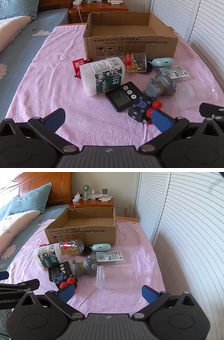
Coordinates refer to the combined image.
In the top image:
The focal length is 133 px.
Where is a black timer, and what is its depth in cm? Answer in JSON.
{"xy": [122, 96], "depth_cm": 26.1}
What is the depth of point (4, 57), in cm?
50.6
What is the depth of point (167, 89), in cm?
24.9
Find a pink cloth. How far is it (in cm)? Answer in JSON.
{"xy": [42, 72], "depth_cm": 32.0}
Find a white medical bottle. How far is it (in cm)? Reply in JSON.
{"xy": [103, 76], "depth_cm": 24.1}
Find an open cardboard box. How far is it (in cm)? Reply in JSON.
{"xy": [128, 44], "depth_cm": 31.0}
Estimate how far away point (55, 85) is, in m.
0.289
